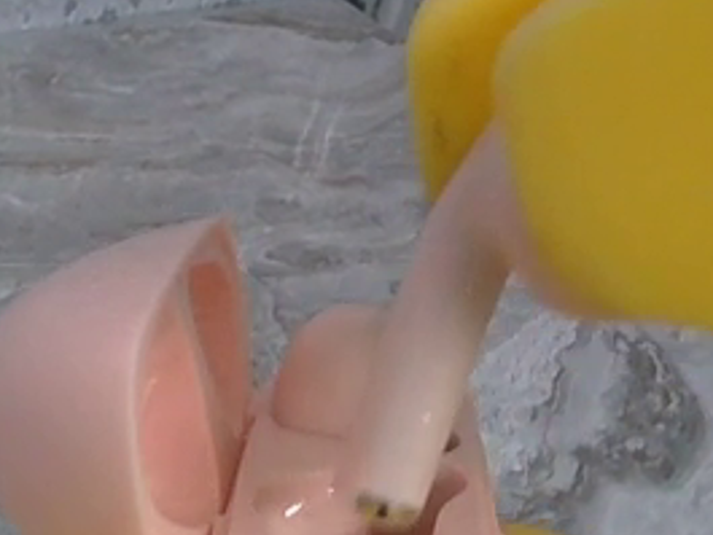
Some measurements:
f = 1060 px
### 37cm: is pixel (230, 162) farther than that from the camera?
yes

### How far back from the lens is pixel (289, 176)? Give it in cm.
58.2cm

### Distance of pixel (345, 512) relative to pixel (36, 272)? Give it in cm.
40.5cm

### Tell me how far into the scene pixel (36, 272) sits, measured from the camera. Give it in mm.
456mm

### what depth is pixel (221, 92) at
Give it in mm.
631mm

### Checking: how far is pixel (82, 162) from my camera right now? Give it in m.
0.530m

